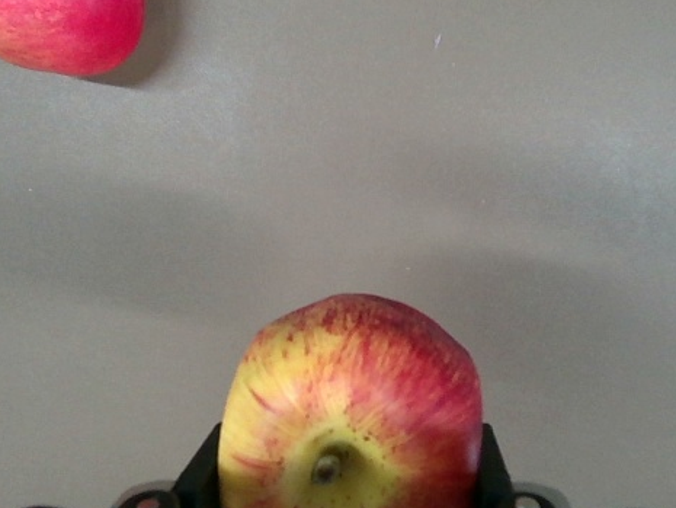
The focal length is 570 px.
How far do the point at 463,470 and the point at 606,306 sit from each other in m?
0.238

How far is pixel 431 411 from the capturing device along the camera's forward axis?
0.121m

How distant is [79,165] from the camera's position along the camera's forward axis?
1.025 feet

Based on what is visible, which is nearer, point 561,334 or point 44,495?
point 561,334

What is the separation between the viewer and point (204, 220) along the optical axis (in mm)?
317

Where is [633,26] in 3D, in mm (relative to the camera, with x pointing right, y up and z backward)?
(157, 121, -286)

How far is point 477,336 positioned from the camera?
328 millimetres

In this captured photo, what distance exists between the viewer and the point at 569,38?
0.947 ft

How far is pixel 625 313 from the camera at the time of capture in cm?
32.2

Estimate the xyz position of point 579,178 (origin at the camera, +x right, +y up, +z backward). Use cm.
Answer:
(13.5, 4.2, -30.5)

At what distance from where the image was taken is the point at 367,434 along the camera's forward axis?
0.122m

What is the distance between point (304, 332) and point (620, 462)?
308 mm

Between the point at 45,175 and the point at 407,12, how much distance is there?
211 mm

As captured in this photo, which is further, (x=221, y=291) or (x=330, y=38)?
(x=221, y=291)

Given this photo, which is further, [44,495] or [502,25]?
[44,495]

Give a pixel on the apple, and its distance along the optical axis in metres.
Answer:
[351,443], 0.123 metres

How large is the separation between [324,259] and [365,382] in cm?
20.1

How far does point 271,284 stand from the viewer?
0.325m
